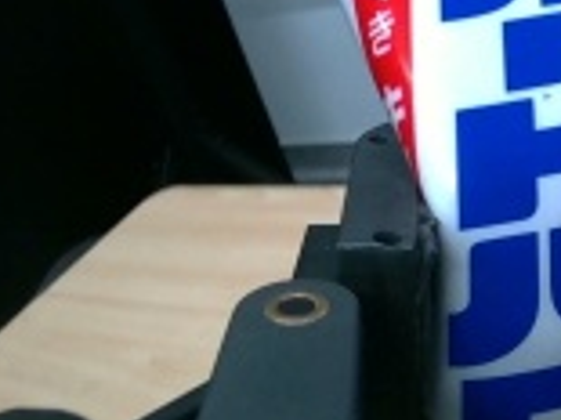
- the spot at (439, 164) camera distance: 3.3 inches.
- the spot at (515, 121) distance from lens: 3.2 inches.
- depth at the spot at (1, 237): 63.2 inches.
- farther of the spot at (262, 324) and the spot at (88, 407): The spot at (88, 407).
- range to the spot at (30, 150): 63.9 inches.
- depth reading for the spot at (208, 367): 19.1 inches.
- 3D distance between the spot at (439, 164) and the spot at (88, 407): 17.8 inches.
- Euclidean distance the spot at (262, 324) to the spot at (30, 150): 64.0 inches.
